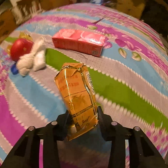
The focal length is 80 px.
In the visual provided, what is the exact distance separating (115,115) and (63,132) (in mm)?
93

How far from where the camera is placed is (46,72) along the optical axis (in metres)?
0.151

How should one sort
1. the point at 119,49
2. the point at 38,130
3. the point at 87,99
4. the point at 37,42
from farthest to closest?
the point at 119,49
the point at 37,42
the point at 87,99
the point at 38,130

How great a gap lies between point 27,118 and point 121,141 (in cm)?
15.3

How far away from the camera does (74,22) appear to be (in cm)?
25.7

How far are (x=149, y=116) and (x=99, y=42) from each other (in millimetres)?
196

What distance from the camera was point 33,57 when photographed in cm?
15.1

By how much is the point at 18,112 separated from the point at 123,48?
11.76 inches

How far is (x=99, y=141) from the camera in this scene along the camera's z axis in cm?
10.4

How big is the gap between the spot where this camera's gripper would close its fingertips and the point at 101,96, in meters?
0.036

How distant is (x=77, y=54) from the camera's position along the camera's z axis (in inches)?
6.80

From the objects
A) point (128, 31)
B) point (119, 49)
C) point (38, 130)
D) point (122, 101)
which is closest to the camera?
point (38, 130)

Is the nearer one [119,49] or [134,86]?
[134,86]

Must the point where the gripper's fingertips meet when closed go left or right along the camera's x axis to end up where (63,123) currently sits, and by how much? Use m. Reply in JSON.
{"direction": "left", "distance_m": 0.025}

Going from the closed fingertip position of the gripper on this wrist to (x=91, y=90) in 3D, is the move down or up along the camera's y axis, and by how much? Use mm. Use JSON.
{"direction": "up", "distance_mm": 34}

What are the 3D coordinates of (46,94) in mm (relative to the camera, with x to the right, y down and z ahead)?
(-67, 17, 132)

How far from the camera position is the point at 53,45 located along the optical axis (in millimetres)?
189

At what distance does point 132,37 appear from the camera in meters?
0.227

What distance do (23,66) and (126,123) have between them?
0.248 m

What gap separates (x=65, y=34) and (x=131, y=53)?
185 millimetres

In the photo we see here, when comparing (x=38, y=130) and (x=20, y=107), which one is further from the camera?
(x=20, y=107)

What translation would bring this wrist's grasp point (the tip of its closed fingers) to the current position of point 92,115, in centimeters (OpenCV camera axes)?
(0.9, 0.0, -2.7)

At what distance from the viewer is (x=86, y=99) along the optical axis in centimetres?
10.1

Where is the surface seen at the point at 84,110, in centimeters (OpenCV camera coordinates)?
(0.1, 3.3, 9.7)

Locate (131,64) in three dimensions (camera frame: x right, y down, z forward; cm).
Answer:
(11.7, -5.1, 17.0)

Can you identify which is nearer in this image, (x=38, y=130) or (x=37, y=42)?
(x=38, y=130)

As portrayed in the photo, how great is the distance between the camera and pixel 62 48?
0.182 meters
